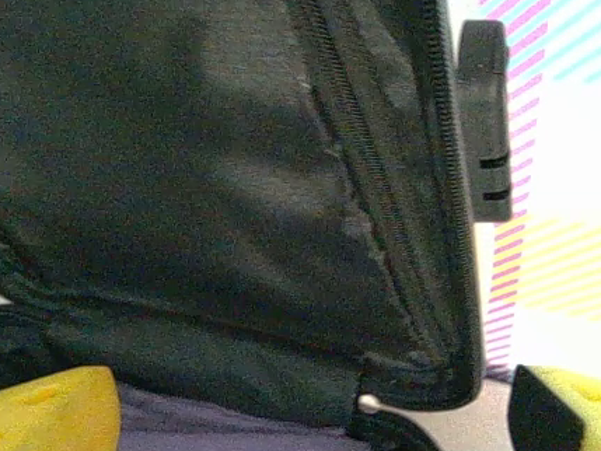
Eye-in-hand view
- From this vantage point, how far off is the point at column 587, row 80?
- 9 in.
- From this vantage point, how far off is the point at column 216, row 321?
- 13 in.
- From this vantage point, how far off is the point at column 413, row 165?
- 7 in.
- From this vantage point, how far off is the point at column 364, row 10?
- 5 in.
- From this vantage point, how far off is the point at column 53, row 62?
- 8 in.
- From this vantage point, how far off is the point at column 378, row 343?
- 11 in.
